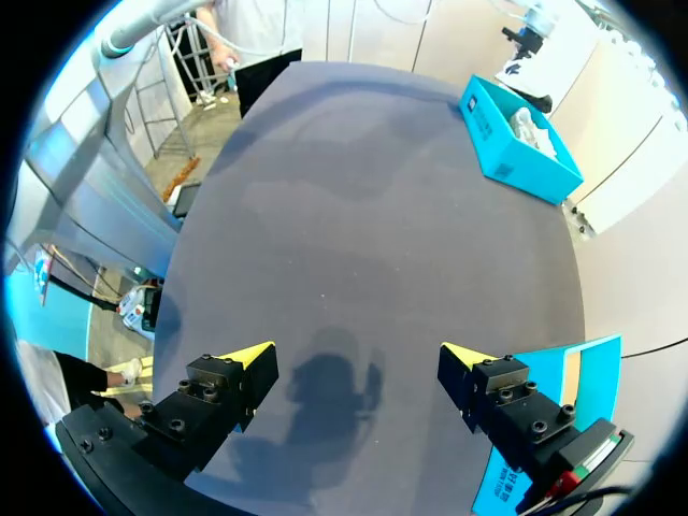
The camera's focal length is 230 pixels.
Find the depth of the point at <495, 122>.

From the viewpoint of this photo, the point at <495, 122> is 0.388 meters away.

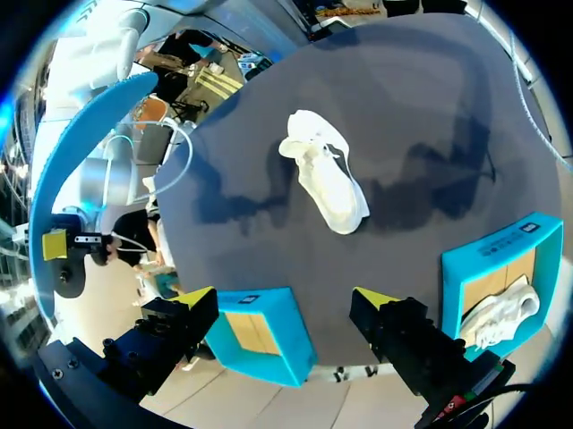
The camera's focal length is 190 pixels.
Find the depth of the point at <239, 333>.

From the viewpoint of this photo, the point at <239, 333> is 0.665 meters away.

